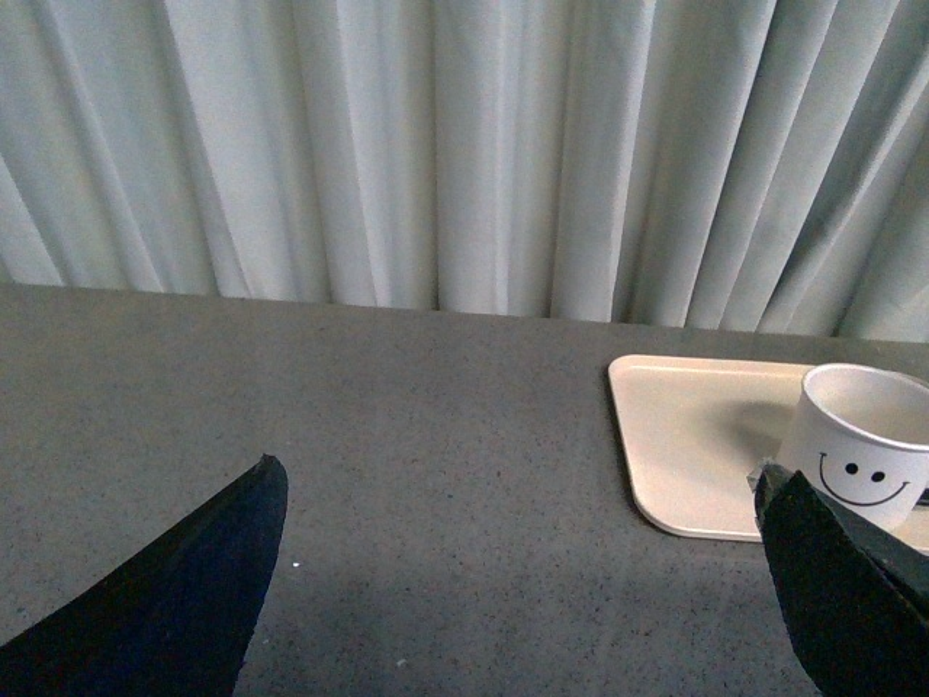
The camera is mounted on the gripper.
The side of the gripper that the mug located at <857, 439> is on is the right.
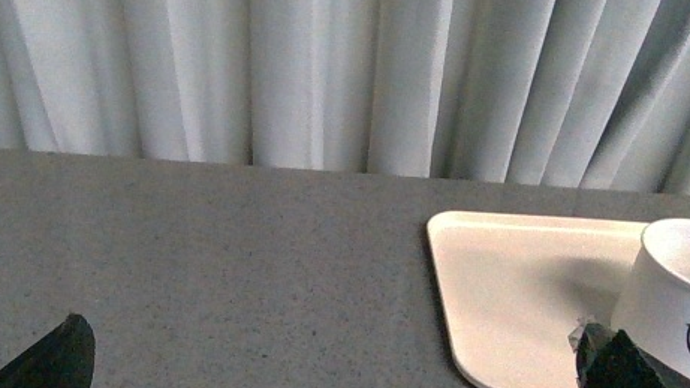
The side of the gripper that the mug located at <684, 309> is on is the right.
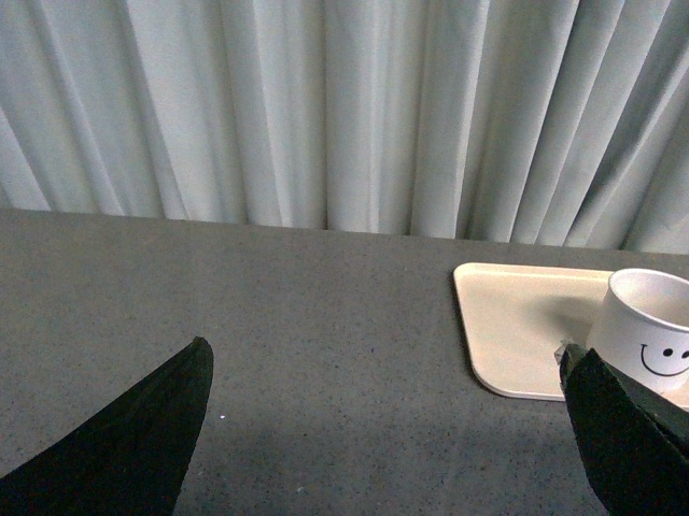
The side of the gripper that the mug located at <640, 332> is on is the right.
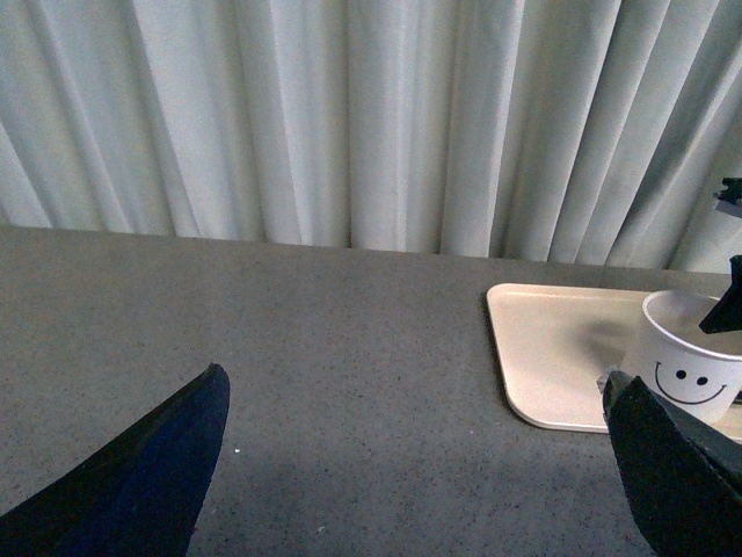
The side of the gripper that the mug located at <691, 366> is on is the right.
